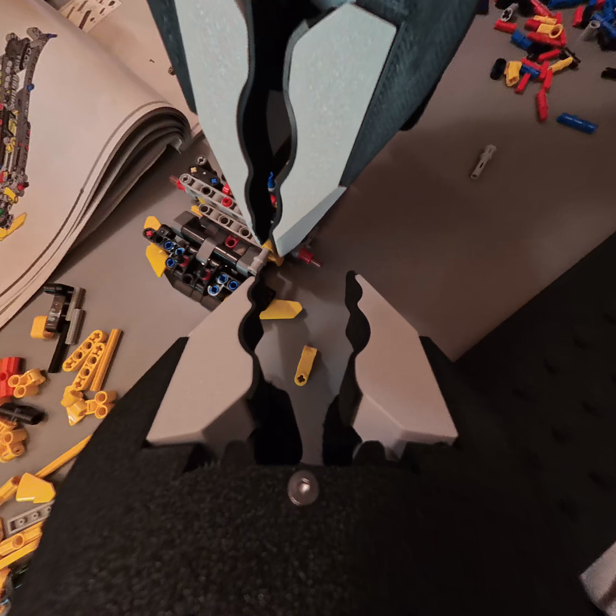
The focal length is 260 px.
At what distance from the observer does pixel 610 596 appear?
0.125 metres

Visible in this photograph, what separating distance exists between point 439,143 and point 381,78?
154 mm

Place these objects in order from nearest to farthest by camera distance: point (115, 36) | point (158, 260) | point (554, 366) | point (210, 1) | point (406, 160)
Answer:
point (210, 1) < point (554, 366) < point (158, 260) < point (406, 160) < point (115, 36)

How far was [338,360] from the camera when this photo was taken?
0.524 ft

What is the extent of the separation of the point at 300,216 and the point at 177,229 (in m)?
0.085

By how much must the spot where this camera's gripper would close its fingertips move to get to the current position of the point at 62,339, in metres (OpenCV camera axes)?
(-0.159, 0.035, 0.014)

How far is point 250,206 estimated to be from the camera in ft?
0.387

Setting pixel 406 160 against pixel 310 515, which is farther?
pixel 406 160

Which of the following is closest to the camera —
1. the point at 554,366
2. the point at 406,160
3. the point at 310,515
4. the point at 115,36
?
the point at 310,515

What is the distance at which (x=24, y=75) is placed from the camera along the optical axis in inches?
6.95

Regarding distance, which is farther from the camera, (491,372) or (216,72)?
(491,372)

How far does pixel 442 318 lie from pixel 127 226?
0.225 meters

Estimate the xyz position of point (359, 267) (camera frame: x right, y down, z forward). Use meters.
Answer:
(0.034, -0.027, 0.171)

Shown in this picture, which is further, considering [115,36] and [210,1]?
[115,36]

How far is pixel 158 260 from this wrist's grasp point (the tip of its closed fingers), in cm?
9.5

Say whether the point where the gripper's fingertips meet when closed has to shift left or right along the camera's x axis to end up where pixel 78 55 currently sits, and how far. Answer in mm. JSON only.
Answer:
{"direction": "left", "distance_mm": 154}

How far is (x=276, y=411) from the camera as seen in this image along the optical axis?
6.11 inches

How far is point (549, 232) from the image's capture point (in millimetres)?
169

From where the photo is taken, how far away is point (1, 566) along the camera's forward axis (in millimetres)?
138

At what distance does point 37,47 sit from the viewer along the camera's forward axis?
0.175 meters

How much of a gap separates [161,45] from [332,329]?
0.270 m

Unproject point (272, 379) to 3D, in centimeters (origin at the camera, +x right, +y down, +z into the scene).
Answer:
(-2.2, 4.4, 16.0)

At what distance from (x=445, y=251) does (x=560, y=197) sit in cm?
8.7

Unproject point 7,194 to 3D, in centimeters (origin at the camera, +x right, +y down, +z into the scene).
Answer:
(-21.8, -8.2, 18.8)

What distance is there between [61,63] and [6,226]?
11.8cm

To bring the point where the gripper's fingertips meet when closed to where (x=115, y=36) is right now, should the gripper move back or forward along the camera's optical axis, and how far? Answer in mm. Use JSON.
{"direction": "forward", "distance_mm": 64}

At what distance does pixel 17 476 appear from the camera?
0.152 metres
